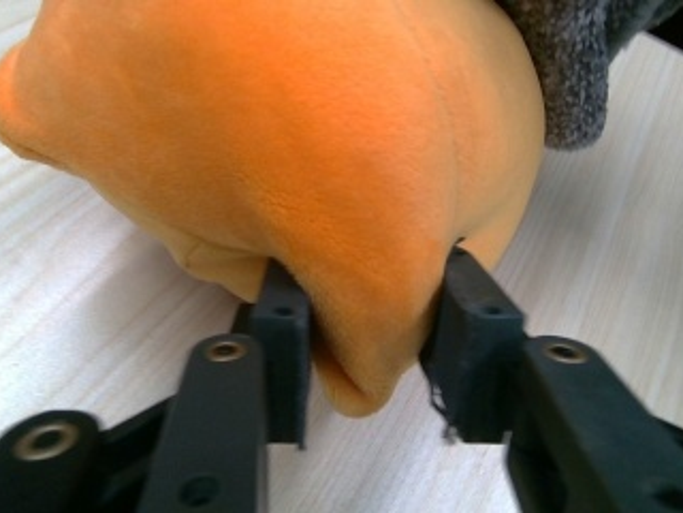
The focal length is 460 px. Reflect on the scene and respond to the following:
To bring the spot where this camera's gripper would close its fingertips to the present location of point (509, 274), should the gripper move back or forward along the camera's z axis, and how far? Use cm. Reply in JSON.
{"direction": "forward", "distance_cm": 6.9}

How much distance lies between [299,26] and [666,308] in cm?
19.6

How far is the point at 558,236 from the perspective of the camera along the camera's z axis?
0.201 meters

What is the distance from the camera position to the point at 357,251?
0.076m

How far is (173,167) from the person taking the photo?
0.246ft

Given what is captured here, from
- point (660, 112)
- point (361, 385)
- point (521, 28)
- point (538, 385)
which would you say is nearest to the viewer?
point (538, 385)

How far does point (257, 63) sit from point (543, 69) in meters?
0.088

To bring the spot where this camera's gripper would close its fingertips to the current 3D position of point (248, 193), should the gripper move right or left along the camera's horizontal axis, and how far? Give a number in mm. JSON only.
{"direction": "left", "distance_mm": 21}

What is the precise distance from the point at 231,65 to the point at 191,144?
0.014m

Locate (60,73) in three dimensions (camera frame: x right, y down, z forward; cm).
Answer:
(-4.5, -2.9, 7.2)

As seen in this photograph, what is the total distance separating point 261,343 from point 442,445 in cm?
8.9

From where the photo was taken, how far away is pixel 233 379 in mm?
63

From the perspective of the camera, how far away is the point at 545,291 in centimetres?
18.2

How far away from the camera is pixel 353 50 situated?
0.067 metres

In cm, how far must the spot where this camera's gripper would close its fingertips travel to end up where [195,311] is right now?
6.1

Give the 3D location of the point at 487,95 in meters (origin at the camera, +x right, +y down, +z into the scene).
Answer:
(0.026, -0.029, 0.084)

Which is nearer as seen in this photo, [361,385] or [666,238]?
[361,385]

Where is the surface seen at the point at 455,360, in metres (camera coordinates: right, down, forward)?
(0.018, 0.017, 0.075)

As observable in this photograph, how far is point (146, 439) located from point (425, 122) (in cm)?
6.1

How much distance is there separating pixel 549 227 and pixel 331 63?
0.164 m

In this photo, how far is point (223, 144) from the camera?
2.79 inches

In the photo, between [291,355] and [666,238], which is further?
[666,238]

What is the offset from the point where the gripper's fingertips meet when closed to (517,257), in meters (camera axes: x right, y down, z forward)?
(0.064, -0.006, 0.075)

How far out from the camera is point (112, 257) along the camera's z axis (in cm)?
14.5

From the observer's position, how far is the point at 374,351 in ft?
0.275

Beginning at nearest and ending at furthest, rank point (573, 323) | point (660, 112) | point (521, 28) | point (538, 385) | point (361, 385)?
point (538, 385) < point (361, 385) < point (521, 28) < point (573, 323) < point (660, 112)

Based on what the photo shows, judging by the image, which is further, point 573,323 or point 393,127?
point 573,323
